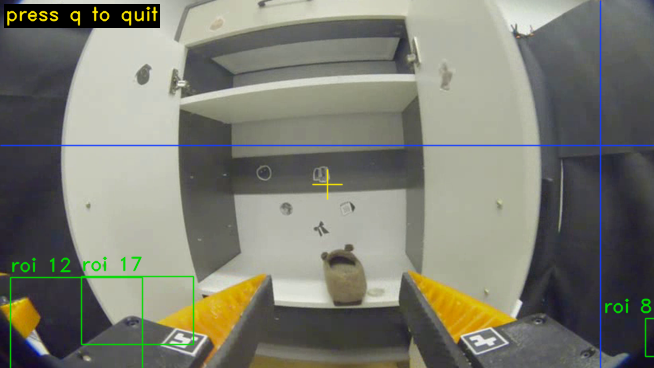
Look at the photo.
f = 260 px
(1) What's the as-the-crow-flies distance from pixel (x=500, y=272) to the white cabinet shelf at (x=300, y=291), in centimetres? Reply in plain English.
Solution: It comes to 40.6 cm.
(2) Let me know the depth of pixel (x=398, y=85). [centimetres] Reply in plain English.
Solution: Pixel (x=398, y=85) sits about 41.5 cm away.
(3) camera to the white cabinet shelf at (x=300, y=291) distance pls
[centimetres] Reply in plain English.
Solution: It's about 47.8 cm away.
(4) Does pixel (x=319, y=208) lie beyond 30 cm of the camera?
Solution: yes
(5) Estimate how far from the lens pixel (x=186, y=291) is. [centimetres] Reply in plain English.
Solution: Pixel (x=186, y=291) sits about 40.9 cm away.
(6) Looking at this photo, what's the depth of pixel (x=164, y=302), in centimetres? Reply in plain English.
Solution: Estimated at 33.5 cm.
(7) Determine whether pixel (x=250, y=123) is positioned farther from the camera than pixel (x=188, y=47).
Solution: yes
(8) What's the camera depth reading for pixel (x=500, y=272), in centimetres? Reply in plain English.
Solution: I'd say 16.7 cm.
